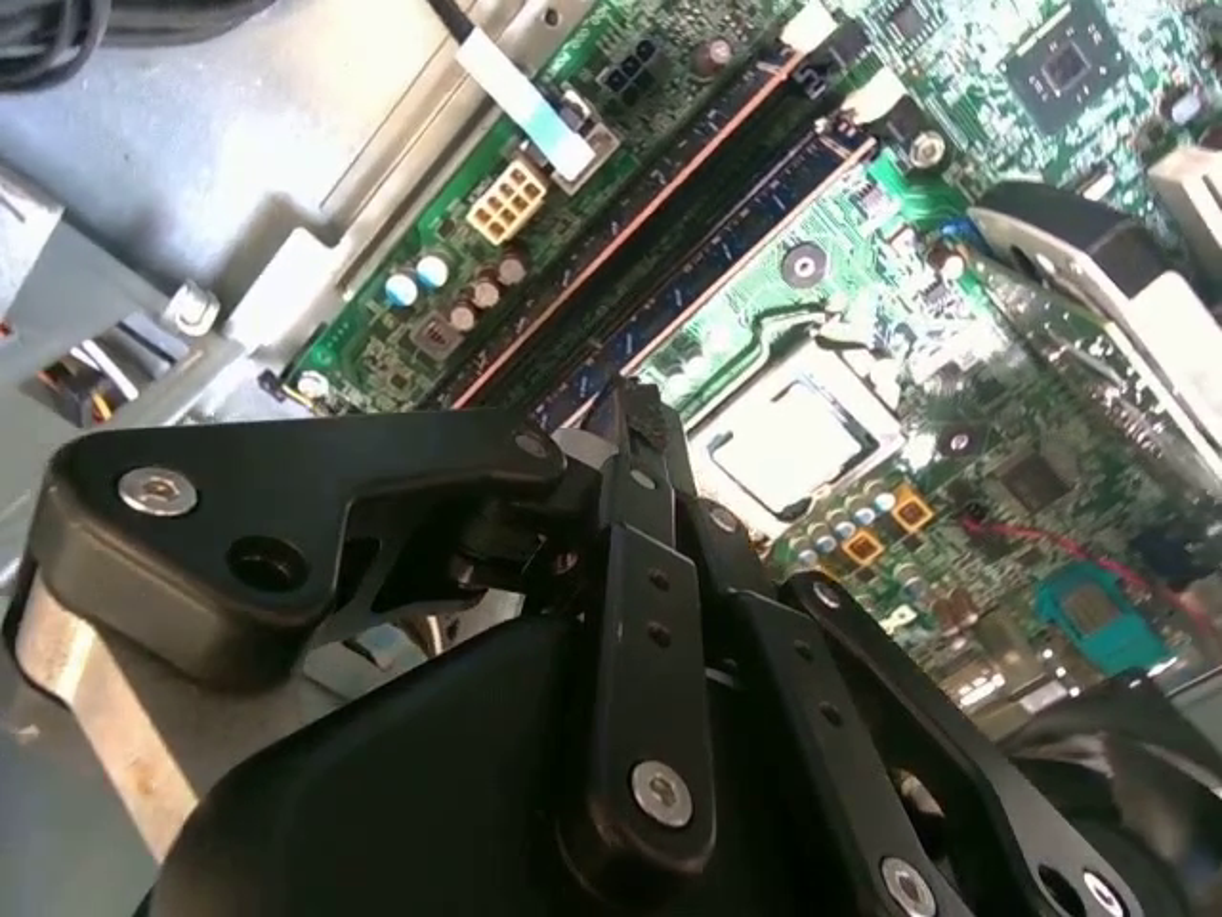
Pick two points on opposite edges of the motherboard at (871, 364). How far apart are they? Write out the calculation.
Physical size ≈ 21.2 cm
Opposite edges: (293, 364), (1209, 364)
Size in the image = 1209 − 293 = 916 px
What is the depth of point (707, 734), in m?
0.072
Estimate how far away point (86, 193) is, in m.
0.203
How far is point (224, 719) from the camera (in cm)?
6.5
